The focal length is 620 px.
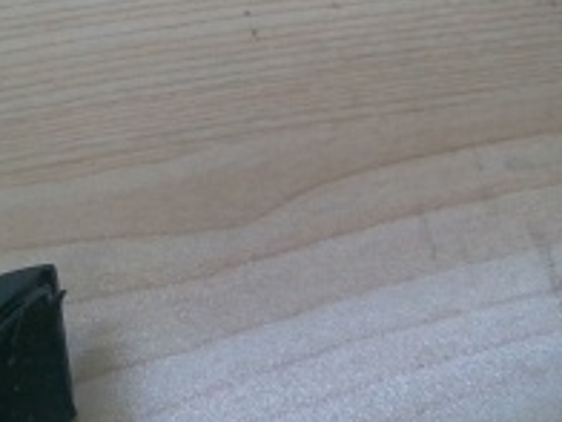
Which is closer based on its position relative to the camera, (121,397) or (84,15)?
(121,397)

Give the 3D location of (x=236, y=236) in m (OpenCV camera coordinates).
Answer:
(-0.008, 0.005, 0.110)

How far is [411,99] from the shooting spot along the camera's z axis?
0.12m

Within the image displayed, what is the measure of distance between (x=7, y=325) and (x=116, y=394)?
31 millimetres

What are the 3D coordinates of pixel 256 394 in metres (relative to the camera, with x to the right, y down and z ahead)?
(-0.004, 0.029, 0.096)

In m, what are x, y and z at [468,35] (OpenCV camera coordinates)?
(0.040, -0.037, 0.133)

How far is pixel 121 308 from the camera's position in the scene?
104 mm

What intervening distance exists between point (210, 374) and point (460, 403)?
1.55 inches

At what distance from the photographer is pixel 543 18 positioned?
135 mm

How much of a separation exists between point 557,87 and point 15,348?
0.11m

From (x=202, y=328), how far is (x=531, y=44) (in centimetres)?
9.0

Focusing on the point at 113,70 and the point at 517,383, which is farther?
the point at 113,70

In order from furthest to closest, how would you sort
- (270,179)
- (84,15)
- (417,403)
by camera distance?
(84,15) > (270,179) > (417,403)

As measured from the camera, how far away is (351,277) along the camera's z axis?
0.346 feet

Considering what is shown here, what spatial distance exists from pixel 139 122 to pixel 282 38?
35 millimetres

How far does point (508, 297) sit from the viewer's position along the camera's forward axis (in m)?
0.10

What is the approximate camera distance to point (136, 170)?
118mm

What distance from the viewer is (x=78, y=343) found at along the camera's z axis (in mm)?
101

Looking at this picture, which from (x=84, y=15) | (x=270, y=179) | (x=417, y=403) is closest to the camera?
(x=417, y=403)

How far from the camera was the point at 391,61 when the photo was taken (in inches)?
5.11

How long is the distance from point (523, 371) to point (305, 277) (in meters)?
0.04

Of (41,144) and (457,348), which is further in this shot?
(41,144)

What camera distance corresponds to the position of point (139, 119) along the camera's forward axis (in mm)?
124
